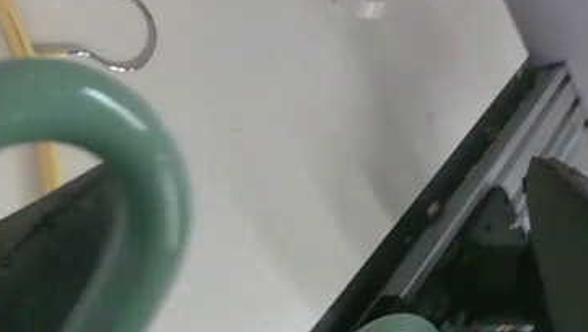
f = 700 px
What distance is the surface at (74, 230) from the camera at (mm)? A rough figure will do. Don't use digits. One hundred twenty-one millimetres.
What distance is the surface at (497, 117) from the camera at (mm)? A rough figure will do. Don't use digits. Six hundred eighty-one millimetres.
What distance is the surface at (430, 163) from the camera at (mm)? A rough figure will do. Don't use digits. Five hundred eighty-three millimetres.
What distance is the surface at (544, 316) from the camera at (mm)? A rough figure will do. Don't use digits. Five hundred ten millimetres.
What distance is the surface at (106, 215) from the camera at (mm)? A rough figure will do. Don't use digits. One hundred thirty-five millimetres.
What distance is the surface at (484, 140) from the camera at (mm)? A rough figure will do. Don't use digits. Six hundred fifty-seven millimetres.
